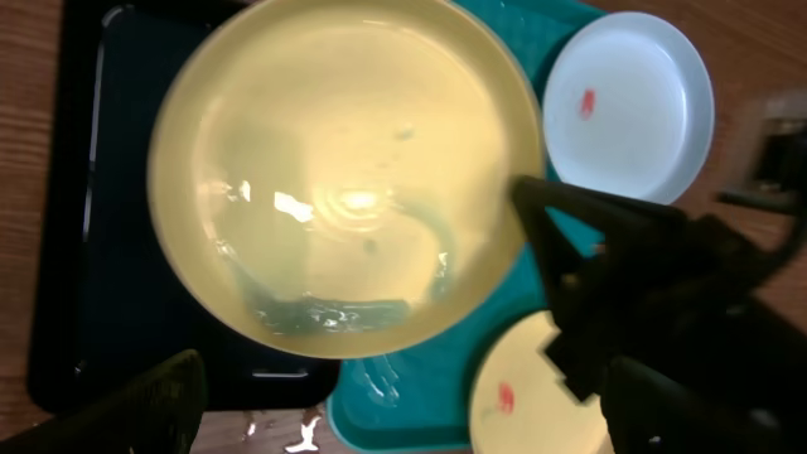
Input: What lateral correction lines the TCP up with the yellow-green plate at [341, 177]? In mm, please. Use signs: + is right.
Output: -33
Input: Along the line the hand is pointing, how far ahead of the fingertips does the black tray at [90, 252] lie? In mm, please.
Output: 167
Input: What is the two-direction offset between the gripper axis and the light cyan plate at [628, 107]? In mm, please. Use signs: + is right and up.
Output: (219, 2)
Input: What is the remaining forward travel for the fingers to reach the yellow-green plate at [341, 177]? In mm, please.
Output: 130
